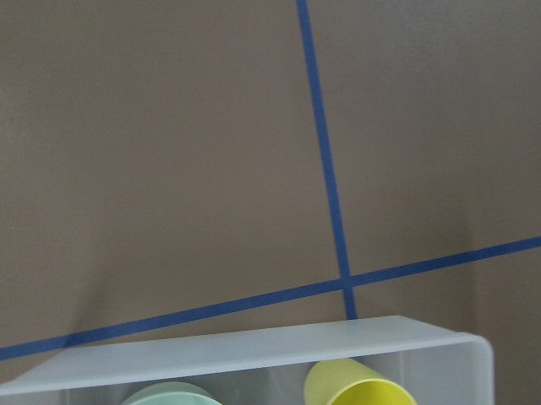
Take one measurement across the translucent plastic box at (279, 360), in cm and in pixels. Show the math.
Actual span ~ 31.3 cm
Edges: (47, 360), (492, 360)
Apparent span = 492 - 47 = 445 px
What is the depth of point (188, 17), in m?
0.345
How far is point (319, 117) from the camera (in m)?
0.360
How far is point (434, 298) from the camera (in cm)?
37.1
